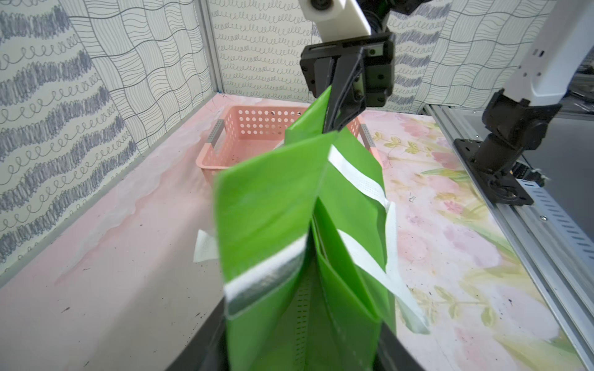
Input: Estimate the distance that separates pixel x=510, y=268 and pixel x=146, y=145. Measure in inches.
Output: I get 28.9 in.
Input: Estimate the distance that separates pixel x=190, y=347 and pixel x=507, y=265. Measure in inches.
Output: I get 16.9 in.
Input: Estimate the distance that separates pixel x=209, y=328 and pixel x=93, y=141. Measure in inches.
Output: I get 19.2 in.
Input: Tell me how far into the scene pixel x=507, y=265 sits, measured from the camera. Measure in inches.
Output: Roughly 12.1 in.
Input: How far away from the viewer does pixel x=146, y=145 sit (inches)?
Output: 20.1 in, roughly.
Input: Of pixel x=213, y=110 and pixel x=209, y=328, which is a longer way from the camera?
Output: pixel x=213, y=110
Input: What's nearer the camera in this picture, pixel x=190, y=347 or pixel x=93, y=141?
Output: Pixel x=190, y=347 is in front.
